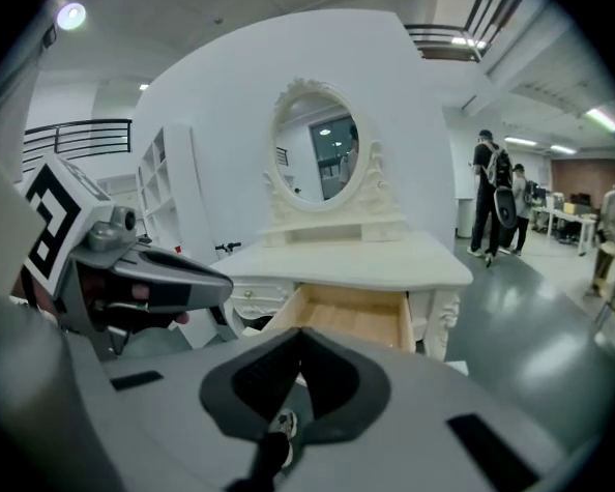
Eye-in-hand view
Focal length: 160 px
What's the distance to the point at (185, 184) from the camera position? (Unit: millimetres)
Approx. 1005 millimetres.
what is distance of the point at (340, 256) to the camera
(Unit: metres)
Approx. 0.530 metres.
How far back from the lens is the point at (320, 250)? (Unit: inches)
Approx. 24.7 inches.
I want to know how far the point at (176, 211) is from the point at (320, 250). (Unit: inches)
Approx. 44.5 inches.
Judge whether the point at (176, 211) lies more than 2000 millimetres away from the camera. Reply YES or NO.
NO.
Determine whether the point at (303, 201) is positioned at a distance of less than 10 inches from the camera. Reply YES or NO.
NO.
